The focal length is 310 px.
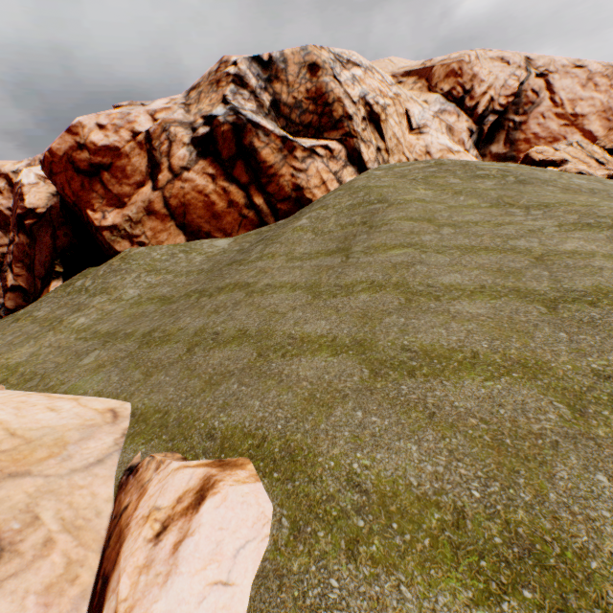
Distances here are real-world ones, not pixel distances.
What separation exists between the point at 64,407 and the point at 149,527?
16.0 feet

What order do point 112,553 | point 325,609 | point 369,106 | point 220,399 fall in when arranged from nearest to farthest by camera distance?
point 325,609
point 112,553
point 220,399
point 369,106

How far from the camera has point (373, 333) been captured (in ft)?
24.0

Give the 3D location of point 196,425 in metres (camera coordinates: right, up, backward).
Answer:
(-2.23, -2.43, -6.25)

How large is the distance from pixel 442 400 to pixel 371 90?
3046 centimetres

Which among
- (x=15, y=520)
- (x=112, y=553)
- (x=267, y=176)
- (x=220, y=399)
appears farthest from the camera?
(x=267, y=176)

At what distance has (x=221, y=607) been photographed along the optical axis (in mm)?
3230

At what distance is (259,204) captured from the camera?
950 inches

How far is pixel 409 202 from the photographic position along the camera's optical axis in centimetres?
1638

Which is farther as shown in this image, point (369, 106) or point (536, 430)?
point (369, 106)

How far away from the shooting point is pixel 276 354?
7.56 meters

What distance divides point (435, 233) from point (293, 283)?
614cm

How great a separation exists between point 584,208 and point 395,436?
14.0 metres

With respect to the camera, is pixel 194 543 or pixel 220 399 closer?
pixel 194 543

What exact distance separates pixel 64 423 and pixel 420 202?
1684 centimetres

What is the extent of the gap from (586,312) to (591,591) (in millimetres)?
5252

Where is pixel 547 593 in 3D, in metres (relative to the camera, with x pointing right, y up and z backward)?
(2.26, -2.69, -2.88)

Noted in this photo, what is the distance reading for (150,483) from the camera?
4715 millimetres

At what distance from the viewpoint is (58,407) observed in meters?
7.08

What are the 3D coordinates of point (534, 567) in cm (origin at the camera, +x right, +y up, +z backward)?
(227, -259, -305)

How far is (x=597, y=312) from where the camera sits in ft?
20.2

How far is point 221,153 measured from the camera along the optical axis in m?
23.3

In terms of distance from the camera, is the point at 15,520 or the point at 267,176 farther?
the point at 267,176
